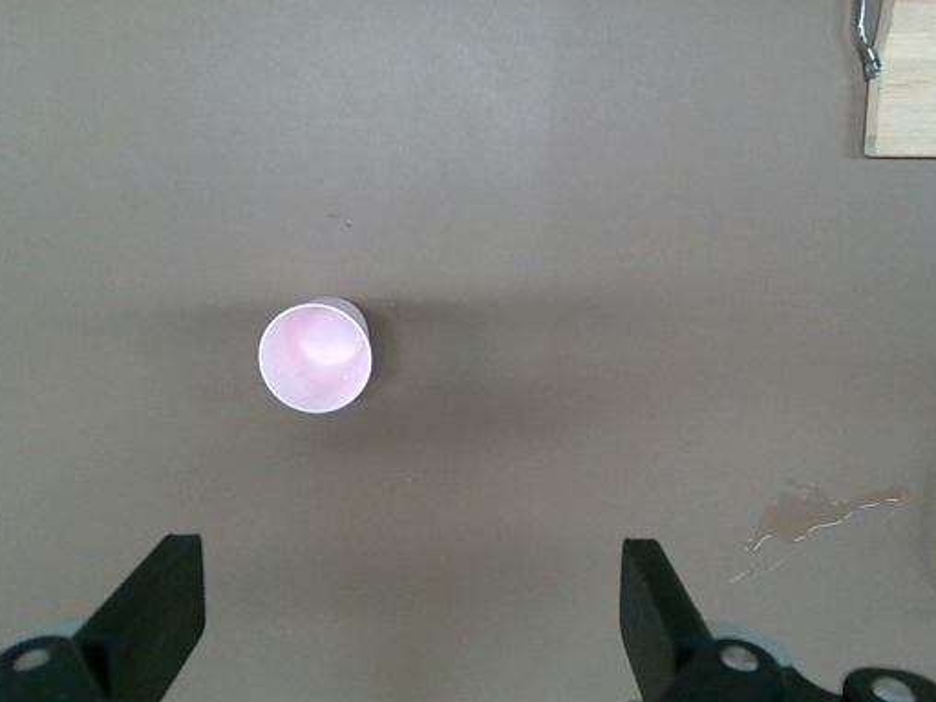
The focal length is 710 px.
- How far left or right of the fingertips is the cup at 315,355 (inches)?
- 4.1in left
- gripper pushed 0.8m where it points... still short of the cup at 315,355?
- No
